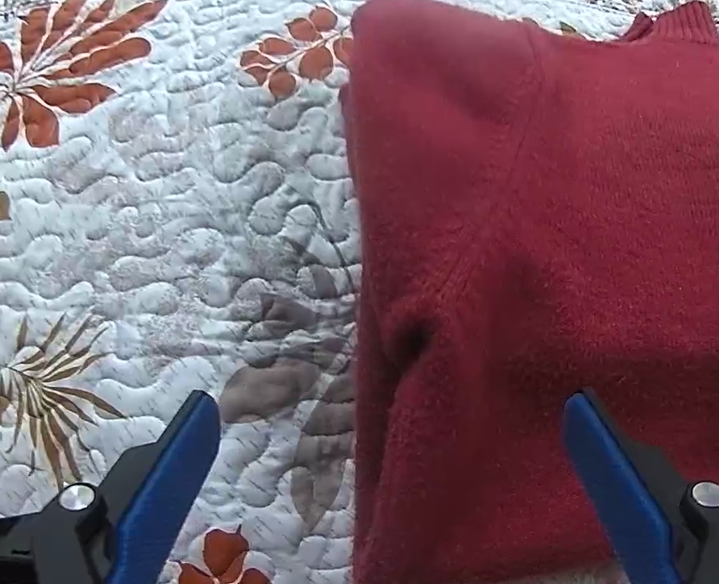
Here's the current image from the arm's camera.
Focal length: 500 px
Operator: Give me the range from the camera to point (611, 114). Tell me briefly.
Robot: The camera is separated from point (611, 114) by 15.5 cm.
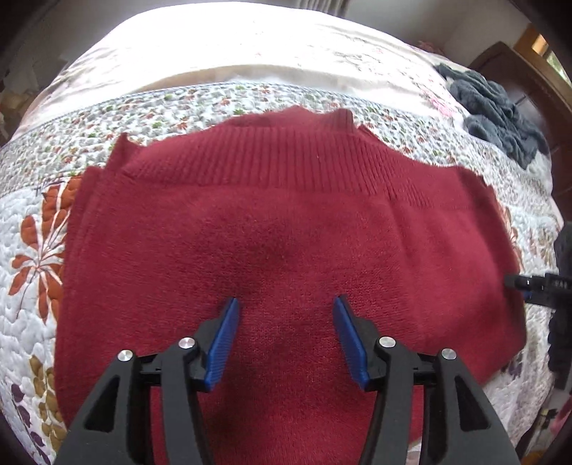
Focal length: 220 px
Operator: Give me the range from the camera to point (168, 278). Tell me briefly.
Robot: The camera is separated from point (168, 278) by 11.5 cm.
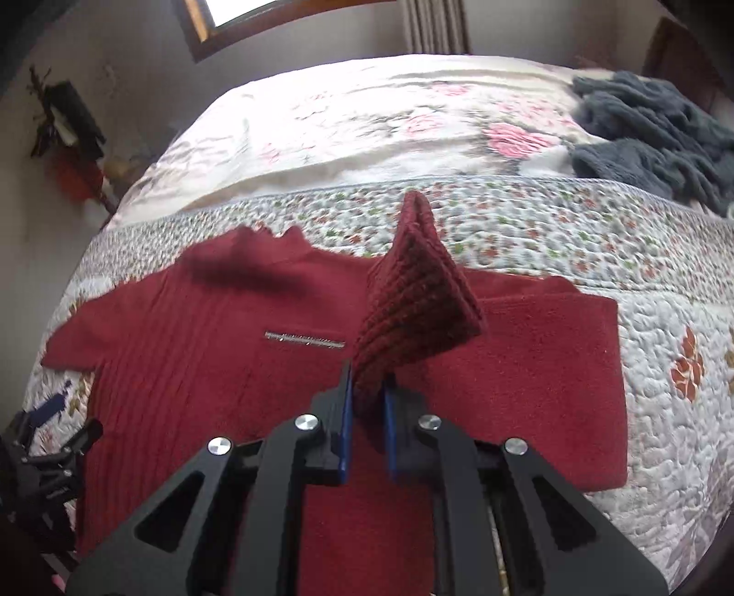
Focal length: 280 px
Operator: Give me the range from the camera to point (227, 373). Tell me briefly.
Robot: The camera is separated from point (227, 373) by 24.2 cm.
